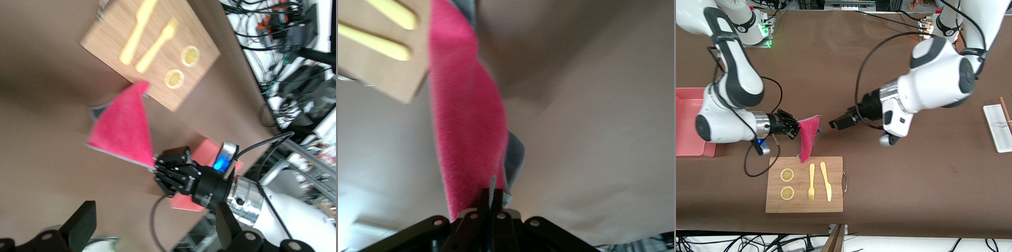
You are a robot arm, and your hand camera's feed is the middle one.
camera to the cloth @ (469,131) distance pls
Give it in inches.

That's 7.0 in.

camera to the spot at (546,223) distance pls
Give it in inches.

That's 4.3 in.

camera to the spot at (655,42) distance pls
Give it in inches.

That's 10.1 in.

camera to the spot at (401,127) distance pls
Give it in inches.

That's 15.5 in.

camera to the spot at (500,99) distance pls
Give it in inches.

That's 8.3 in.

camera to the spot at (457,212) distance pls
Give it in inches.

That's 6.0 in.

